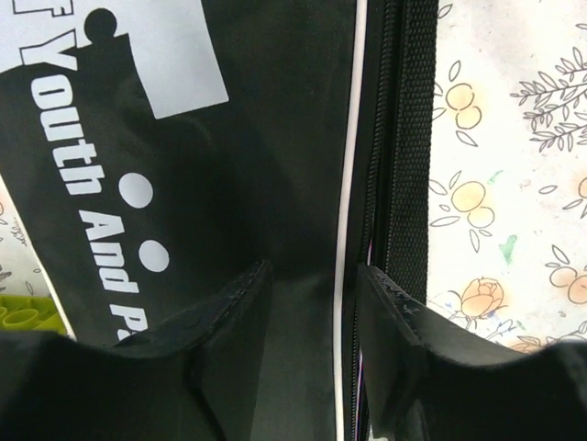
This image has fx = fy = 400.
distance from point [548, 106] to point [404, 185]? Answer: Measured in 3D, the distance from point [548, 106] to point [404, 185] is 2 inches.
distance from point [136, 132] to point [167, 212]? Answer: Measured in 3D, the distance from point [136, 132] to point [167, 212] is 1 inch.
distance from point [479, 94] to point [251, 265]? Answer: Measured in 3D, the distance from point [479, 94] to point [251, 265] is 4 inches.
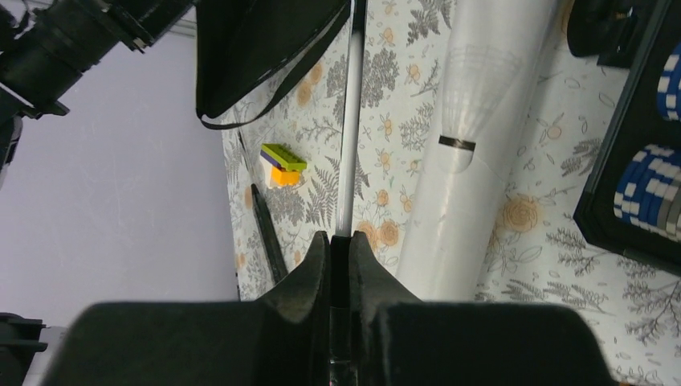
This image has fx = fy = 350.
distance from point [121, 145] to point [190, 173]? Answer: Measured in 3D, the distance from point [121, 145] to point [190, 173] is 6 inches.
distance from point [593, 280] to point [223, 76]? Answer: Measured in 3D, the distance from point [593, 280] to point [223, 76] is 20 inches.
distance from point [609, 241] to point [476, 181]? Answer: Measured in 3D, the distance from point [609, 241] to point [476, 181] is 3 inches.
